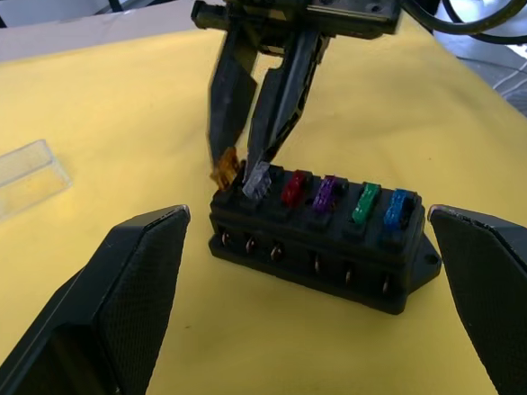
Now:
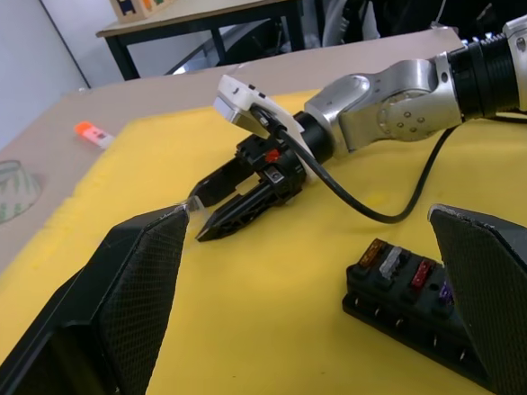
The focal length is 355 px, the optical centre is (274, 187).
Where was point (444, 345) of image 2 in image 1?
[325, 271]
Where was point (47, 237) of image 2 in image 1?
out of view
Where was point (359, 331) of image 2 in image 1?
[228, 273]
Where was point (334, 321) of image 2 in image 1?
[199, 265]
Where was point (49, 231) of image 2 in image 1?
out of view
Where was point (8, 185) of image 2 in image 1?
out of view
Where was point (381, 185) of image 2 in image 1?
hidden
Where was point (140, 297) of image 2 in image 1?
on the gripper
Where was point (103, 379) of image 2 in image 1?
on the gripper
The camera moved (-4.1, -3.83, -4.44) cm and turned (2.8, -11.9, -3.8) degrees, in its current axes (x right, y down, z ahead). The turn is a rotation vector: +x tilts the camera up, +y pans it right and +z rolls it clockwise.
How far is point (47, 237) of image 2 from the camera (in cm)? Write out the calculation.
Match in image 1: out of view, so can't triangulate
Depth ≈ 36.3 cm
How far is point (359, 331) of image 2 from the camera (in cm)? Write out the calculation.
Match in image 1: (228, 273)
Lens distortion: small
Corrected for the turn = (228, 273) rotated by (-2.8, 11.9, 3.8) degrees = (296, 290)
Parallax in x = 296 - 359 = -63 px
Pixels from centre = 296 - 274 = 22 px
Depth = (focal length * move right - pixels from centre * move ahead) / parallax = (355 * (-4.1) - 22 * (-4.44)) / (-63) = (-1455.5 - (-97.68)) / (-63) = -1357.82 / (-63) = 21.6 cm
